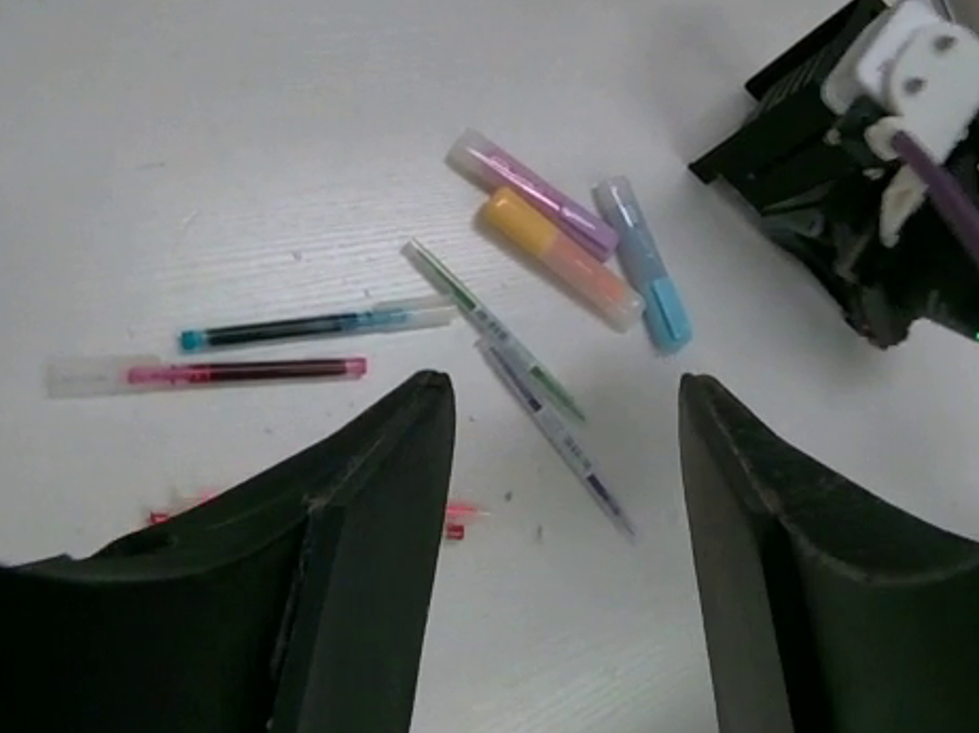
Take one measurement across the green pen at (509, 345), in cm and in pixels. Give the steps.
True span ≈ 14.6 cm
Opposite edges: (407, 243), (585, 421)
Apparent span = √((585 - 407)² + (421 - 243)²) = 252 px
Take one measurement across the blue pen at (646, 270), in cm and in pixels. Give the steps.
True span ≈ 12.0 cm
Opposite edges: (609, 178), (679, 351)
Apparent span = √((679 - 609)² + (351 - 178)²) = 187 px
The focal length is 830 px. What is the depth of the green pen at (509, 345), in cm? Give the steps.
Distance = focal length × true span / apparent span = 830 × 14.6 / 252 = 48.1 cm
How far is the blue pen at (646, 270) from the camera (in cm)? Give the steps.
Distance = focal length × true span / apparent span = 830 × 12.0 / 187 = 53.3 cm
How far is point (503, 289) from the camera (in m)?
0.49
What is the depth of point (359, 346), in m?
0.44
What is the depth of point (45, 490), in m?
0.36
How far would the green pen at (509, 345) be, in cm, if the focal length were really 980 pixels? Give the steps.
Distance = focal length × true span / apparent span = 980 × 14.6 / 252 = 56.8 cm
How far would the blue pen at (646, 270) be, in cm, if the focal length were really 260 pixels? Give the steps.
Distance = focal length × true span / apparent span = 260 × 12.0 / 187 = 16.7 cm
